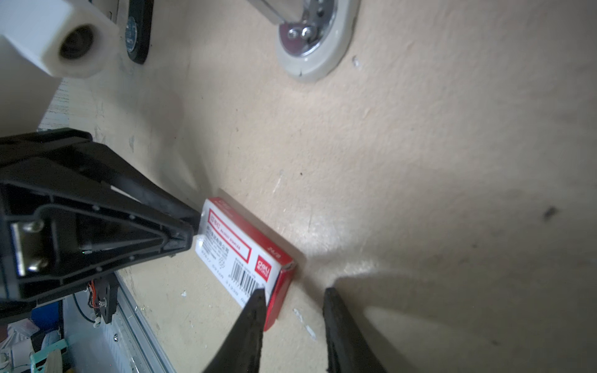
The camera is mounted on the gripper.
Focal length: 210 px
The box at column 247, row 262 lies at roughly 11.5 centimetres from the camera.
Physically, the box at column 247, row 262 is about 7.2 centimetres in length.
